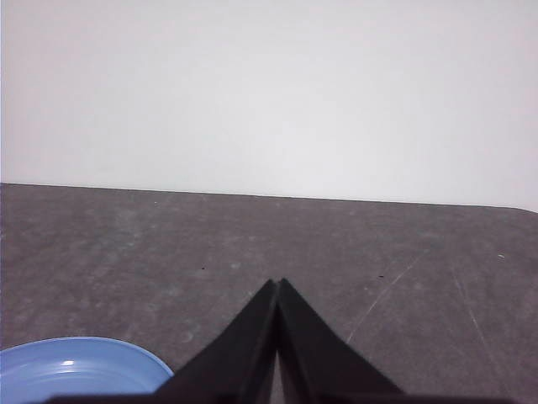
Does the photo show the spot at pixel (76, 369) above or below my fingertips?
Below.
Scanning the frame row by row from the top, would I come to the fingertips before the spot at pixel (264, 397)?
Yes.
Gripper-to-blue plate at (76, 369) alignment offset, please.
Left: 6 in, down: 6 in.
